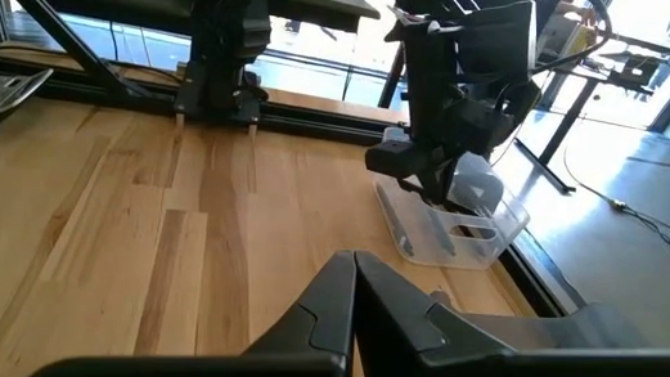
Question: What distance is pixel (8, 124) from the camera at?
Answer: 19 in

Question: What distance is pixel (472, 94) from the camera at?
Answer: 19 in

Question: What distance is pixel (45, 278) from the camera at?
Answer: 13 in

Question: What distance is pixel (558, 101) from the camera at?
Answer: 150 in

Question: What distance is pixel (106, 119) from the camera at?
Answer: 22 in

